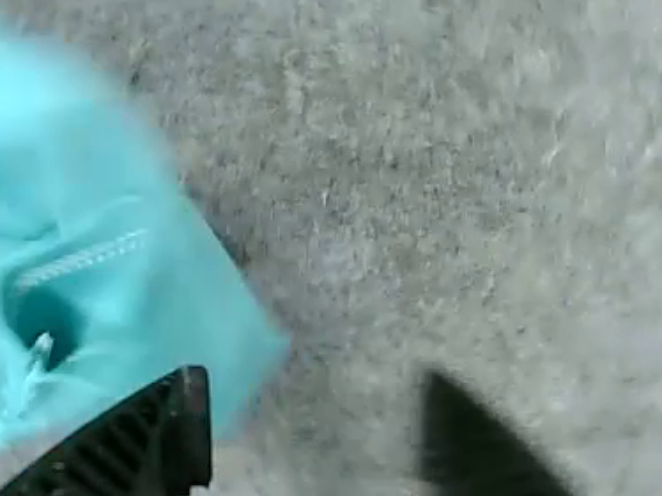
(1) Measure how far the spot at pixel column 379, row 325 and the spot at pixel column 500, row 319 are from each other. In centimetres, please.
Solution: It comes to 3.8cm.
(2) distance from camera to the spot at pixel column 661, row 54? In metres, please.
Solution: It's 0.271m away.
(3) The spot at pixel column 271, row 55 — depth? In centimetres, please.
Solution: It's roughly 24.1cm from the lens.
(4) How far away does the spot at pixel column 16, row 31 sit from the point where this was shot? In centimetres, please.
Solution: Roughly 22.3cm from the viewpoint.
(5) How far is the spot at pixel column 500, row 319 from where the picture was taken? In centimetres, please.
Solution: 25.3cm.
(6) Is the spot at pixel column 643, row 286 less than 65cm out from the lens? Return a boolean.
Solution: true
